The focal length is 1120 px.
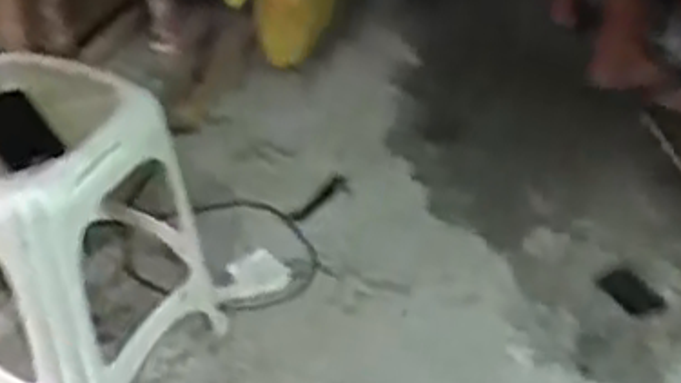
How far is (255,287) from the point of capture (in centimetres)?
192.0

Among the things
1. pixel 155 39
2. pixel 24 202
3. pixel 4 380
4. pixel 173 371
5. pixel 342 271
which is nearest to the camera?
pixel 24 202

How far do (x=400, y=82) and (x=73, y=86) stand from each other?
0.76m

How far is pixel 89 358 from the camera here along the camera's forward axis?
1.50 metres

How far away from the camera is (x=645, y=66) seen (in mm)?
2306

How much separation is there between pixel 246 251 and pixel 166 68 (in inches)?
20.18

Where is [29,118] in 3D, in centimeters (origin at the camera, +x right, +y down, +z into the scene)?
(-39.1, -9.1, 141.2)

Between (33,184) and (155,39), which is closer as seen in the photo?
(33,184)

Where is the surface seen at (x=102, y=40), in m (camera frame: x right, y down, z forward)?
(-0.482, -0.305, 2.277)

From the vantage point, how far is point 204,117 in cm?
239.2

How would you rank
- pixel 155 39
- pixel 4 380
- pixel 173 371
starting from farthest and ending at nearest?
pixel 155 39 > pixel 173 371 > pixel 4 380

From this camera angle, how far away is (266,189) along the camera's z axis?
2.10 metres

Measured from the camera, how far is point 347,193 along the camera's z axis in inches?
83.21

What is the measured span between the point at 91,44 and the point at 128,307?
27.15 inches

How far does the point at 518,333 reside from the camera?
1.80 metres

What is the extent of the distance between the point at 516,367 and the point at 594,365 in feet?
0.50

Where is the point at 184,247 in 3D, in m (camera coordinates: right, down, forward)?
(-0.251, 0.090, 1.798)

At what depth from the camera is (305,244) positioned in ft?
6.70

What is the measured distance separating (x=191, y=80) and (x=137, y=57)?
0.12m

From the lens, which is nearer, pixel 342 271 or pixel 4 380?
pixel 4 380

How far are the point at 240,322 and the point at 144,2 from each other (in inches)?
26.31

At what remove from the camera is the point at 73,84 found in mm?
1542

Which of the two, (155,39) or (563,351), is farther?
(155,39)
